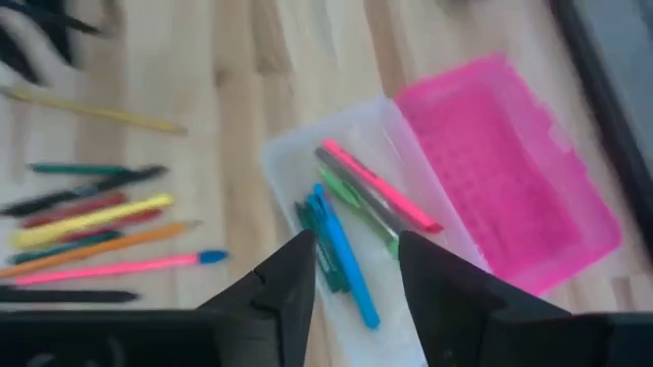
(1) Please report the distance between the fingertips and the green pen @ (348, 195). Roughly is fine. Reply in plain English.
Solution: About 202mm straight-line.
